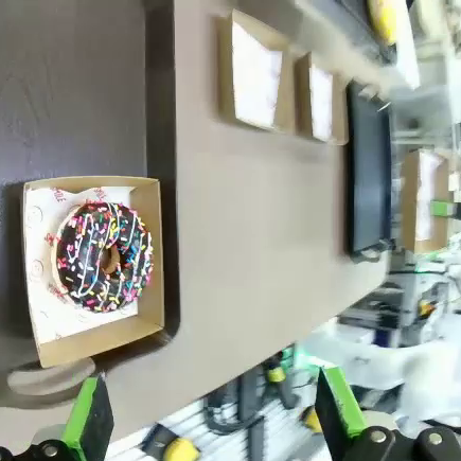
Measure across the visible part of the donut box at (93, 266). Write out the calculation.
Physical size ≈ 14.9 cm
Edges: (90, 177), (97, 354)
Size in pixels = sqrt((97 - 90)^2 + (354 - 177)^2) = 177 px
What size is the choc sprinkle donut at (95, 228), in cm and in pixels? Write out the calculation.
Physical size ≈ 8.9 cm
Edges: (102, 202), (102, 312)
Size in pixels = 312 - 202 = 110 px
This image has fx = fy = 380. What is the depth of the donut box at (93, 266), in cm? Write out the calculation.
Depth = focal length * physical size / size in pixels = 380 * 14.9 / 177 = 32.0 cm
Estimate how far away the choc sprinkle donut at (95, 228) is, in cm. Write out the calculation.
Depth = focal length * physical size / size in pixels = 380 * 8.9 / 110 = 30.7 cm
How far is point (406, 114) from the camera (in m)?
3.448
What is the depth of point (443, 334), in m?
2.199
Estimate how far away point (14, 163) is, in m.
0.272
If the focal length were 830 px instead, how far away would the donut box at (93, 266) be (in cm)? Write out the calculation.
Depth = focal length * physical size / size in pixels = 830 * 14.9 / 177 = 69.9 cm
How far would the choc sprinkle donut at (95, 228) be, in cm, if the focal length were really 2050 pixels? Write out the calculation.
Depth = focal length * physical size / size in pixels = 2050 * 8.9 / 110 = 165.9 cm
